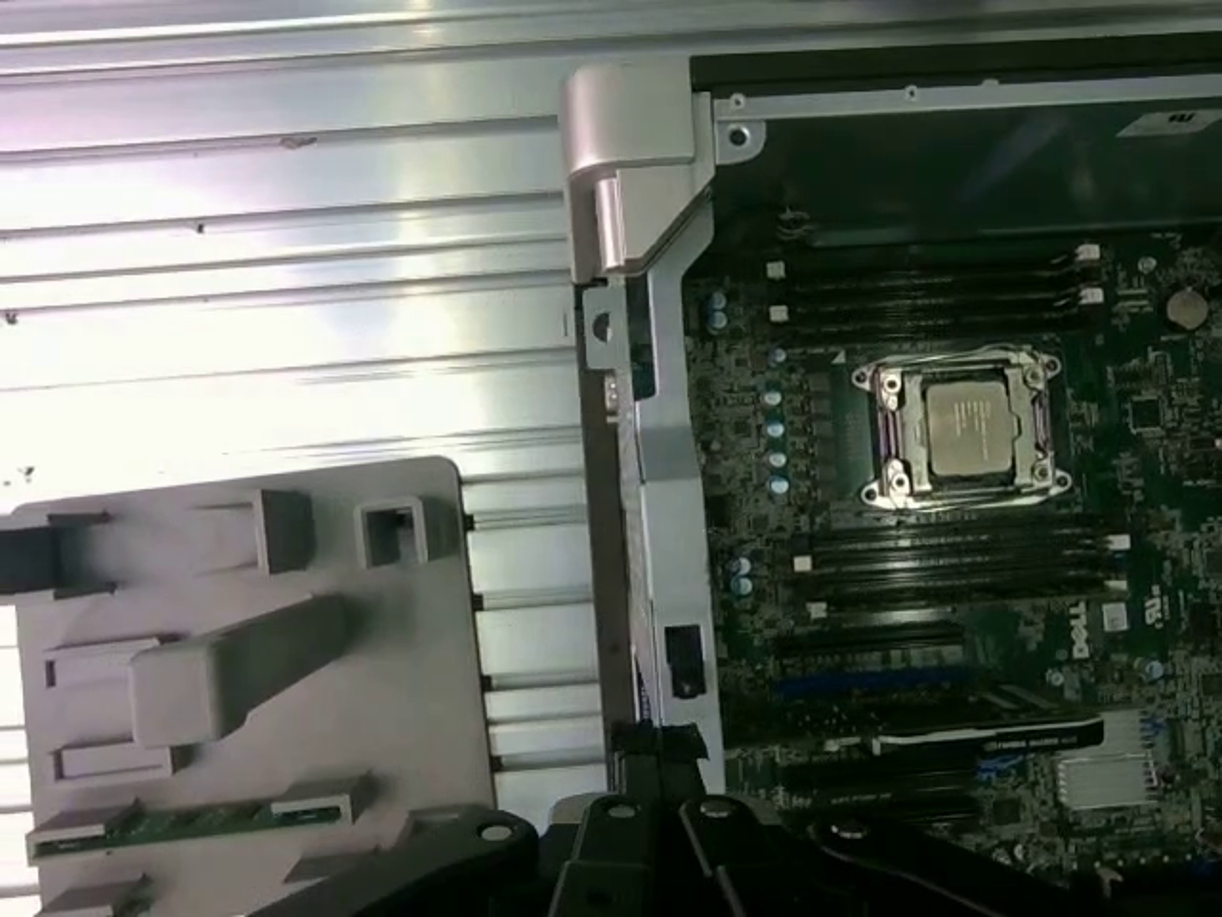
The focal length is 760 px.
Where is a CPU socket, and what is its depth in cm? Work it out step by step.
Location: (965, 419)
Opposite edges: (875, 434), (1050, 422)
Apparent size = √((1050 − 875)² + (434 − 422)²) = 175 px
Actual size ≈ 8.6 cm
Depth = focal length × actual size / apparent size = 760 × 8.6 / 175 = 37.3 cm
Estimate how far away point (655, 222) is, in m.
0.211
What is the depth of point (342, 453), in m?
0.373
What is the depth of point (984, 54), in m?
0.211
